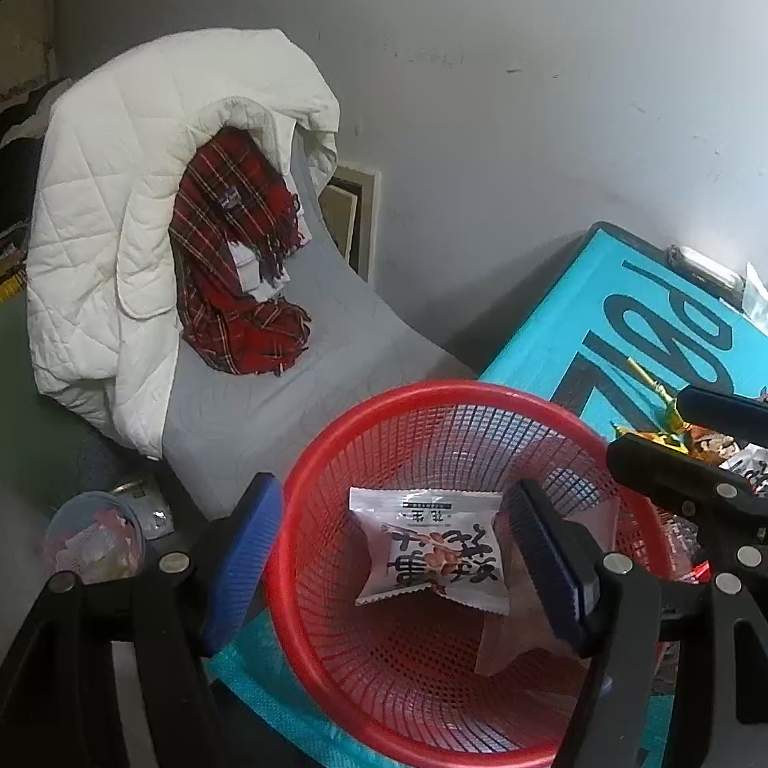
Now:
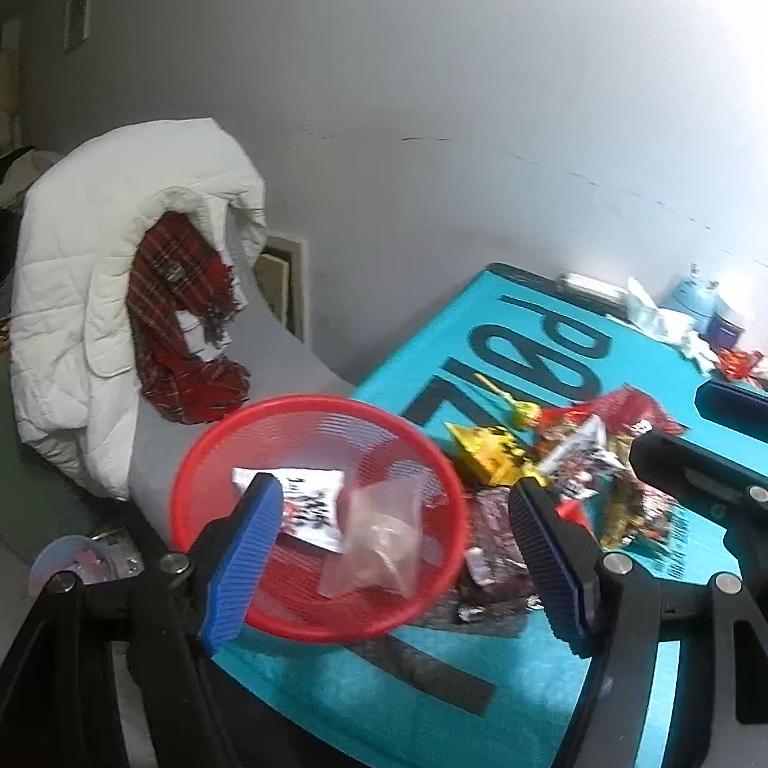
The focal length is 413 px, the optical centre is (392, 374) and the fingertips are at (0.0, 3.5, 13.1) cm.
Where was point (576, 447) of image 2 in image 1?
[743, 466]
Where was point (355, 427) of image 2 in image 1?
[510, 424]
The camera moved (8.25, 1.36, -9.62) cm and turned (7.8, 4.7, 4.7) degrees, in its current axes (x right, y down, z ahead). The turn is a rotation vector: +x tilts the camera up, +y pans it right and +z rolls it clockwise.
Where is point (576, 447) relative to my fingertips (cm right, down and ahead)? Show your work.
In image 1: (743, 466)
Lens distortion: too large to triangulate
Depth ≈ 31.0 cm
Right of the camera ≈ 15.1 cm
Down from the camera ≈ 6.0 cm
Offset = (right, down, depth) - fingertips = (15.1, 6.0, 31.0) - (0.0, 3.5, 13.1) = (15.1, 2.5, 17.9) cm
Is that point where the fingertips would close? no
